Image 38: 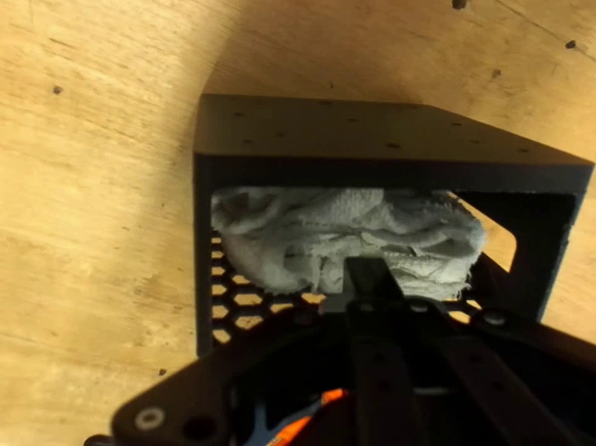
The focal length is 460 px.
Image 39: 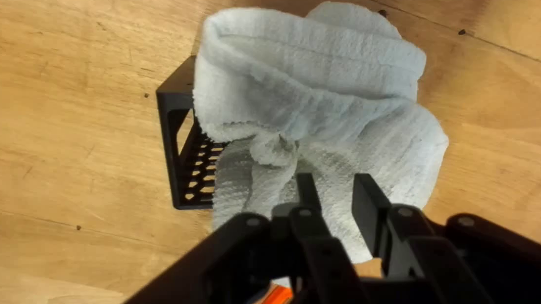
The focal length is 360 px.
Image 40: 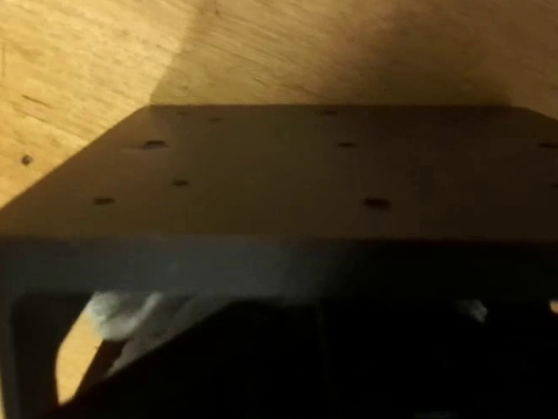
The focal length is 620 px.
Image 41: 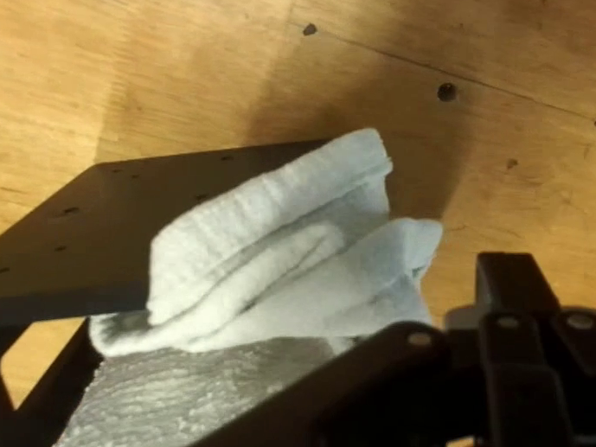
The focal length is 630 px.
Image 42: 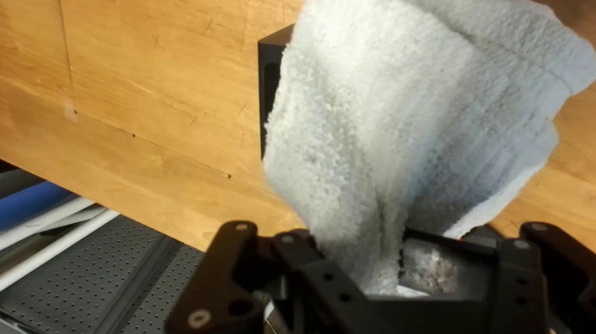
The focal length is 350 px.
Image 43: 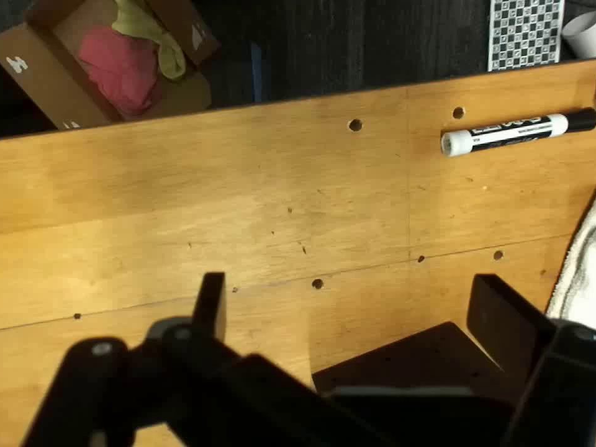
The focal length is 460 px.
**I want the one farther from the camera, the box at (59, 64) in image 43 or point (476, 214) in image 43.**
the box at (59, 64) in image 43

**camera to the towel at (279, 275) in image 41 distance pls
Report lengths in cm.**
about 18.6 cm

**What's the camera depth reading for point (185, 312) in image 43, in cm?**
about 36.9 cm

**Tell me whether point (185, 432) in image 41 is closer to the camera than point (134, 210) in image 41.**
yes

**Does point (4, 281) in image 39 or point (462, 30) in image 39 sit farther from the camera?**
point (4, 281) in image 39

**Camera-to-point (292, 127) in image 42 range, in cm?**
about 13.6 cm

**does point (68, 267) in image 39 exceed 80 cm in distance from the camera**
no

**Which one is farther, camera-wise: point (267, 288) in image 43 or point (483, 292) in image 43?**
point (267, 288) in image 43

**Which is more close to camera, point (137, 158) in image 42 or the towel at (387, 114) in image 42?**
the towel at (387, 114) in image 42

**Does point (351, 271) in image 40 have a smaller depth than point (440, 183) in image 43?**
yes

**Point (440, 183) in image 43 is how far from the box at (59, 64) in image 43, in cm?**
about 85.4 cm

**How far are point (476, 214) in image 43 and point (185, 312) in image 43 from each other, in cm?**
about 25.4 cm

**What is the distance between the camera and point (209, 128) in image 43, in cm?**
about 32.7 cm

